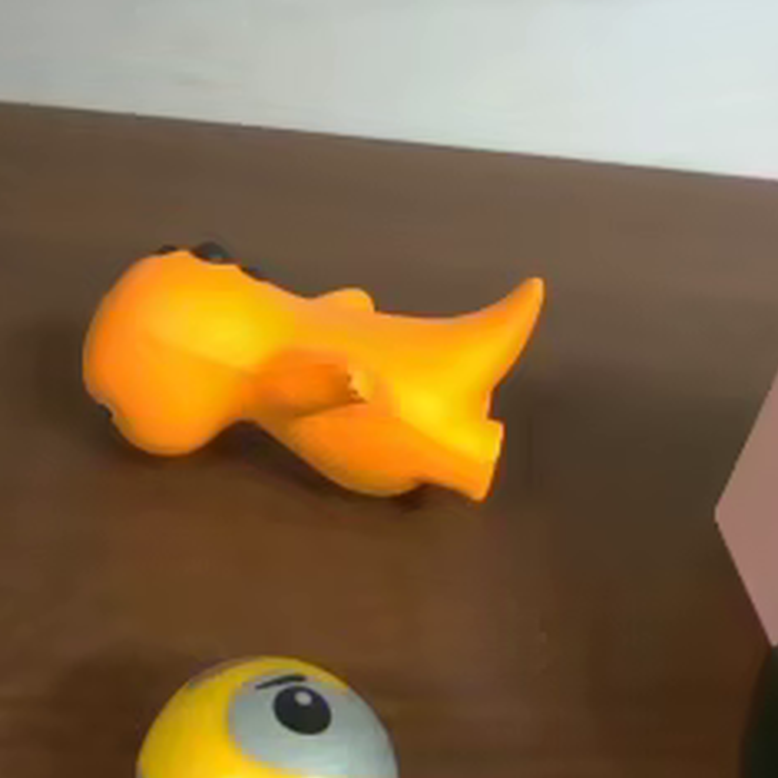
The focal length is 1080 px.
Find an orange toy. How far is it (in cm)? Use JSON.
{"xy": [362, 385], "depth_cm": 32.1}
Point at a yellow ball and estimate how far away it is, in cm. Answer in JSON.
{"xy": [266, 759], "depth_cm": 22.0}
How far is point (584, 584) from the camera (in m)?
0.337
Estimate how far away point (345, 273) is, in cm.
48.8
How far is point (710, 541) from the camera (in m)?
0.360
